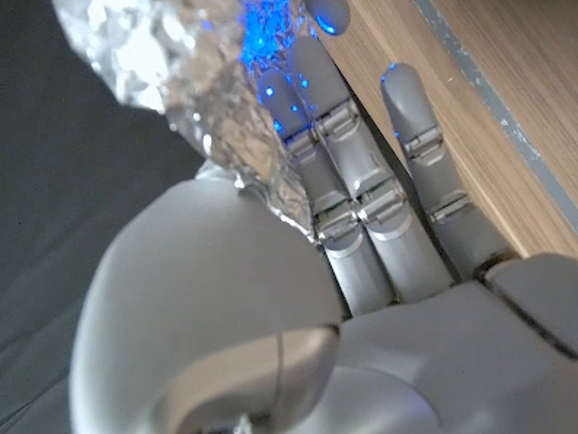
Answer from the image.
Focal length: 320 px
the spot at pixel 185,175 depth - 557 millimeters
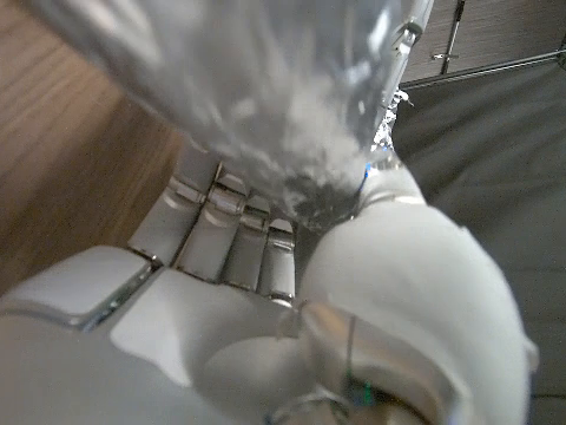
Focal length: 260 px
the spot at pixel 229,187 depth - 118 millimeters
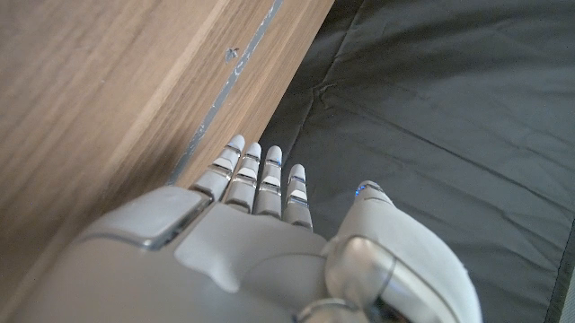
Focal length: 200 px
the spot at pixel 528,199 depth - 533 millimeters
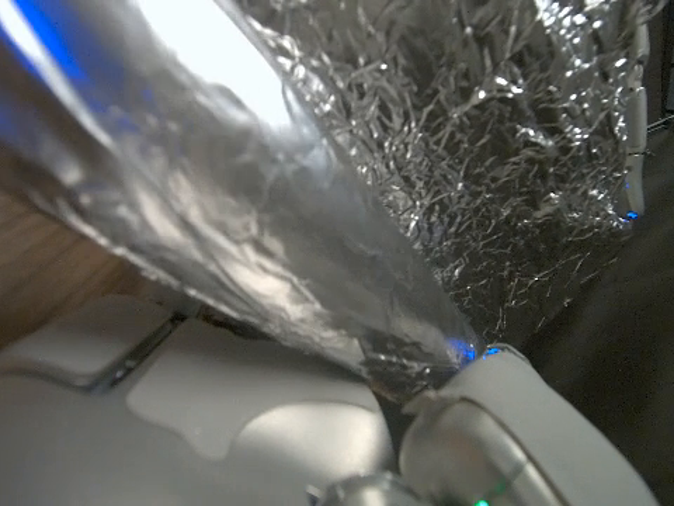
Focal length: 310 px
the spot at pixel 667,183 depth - 754 millimeters
